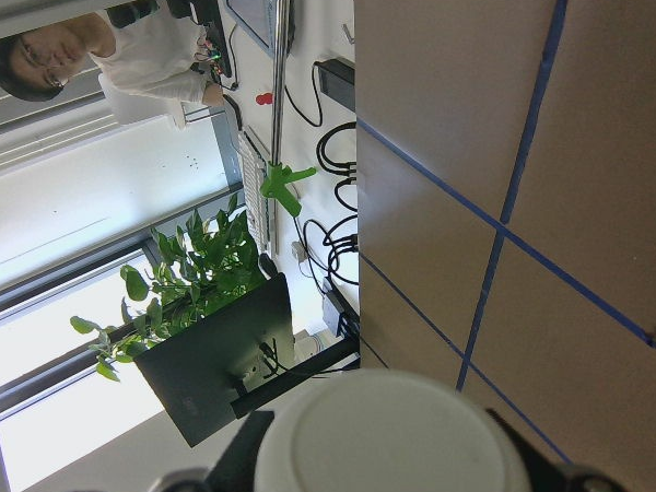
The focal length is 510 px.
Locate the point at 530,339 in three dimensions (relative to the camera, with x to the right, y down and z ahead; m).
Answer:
(0.211, 0.097, 0.528)

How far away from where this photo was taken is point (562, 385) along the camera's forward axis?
1.698 feet

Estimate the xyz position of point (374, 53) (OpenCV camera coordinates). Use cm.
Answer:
(4.9, -20.4, 53.6)

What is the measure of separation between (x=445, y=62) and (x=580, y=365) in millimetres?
310

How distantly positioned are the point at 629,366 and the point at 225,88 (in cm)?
103.4

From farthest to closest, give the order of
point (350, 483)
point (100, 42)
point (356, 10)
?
1. point (100, 42)
2. point (356, 10)
3. point (350, 483)

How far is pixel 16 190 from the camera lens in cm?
330.4

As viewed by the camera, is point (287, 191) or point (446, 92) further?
point (287, 191)

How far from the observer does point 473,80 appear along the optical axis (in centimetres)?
43.5

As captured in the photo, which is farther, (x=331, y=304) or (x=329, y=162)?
(x=331, y=304)

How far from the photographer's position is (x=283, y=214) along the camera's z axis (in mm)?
1290

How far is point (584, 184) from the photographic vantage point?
0.386m

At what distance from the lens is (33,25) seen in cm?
35.5

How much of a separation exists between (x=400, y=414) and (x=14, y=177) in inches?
147.62

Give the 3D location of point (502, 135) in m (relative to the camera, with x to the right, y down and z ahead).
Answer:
(0.150, -0.095, 0.435)

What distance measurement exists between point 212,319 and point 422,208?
0.519 meters

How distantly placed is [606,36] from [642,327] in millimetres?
224

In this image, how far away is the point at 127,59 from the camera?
142.1cm

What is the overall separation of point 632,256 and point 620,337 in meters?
0.084

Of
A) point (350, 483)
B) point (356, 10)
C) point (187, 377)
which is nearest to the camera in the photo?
point (350, 483)

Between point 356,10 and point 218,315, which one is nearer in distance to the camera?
point 356,10

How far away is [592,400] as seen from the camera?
0.489m

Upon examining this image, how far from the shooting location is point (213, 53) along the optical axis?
114.6cm
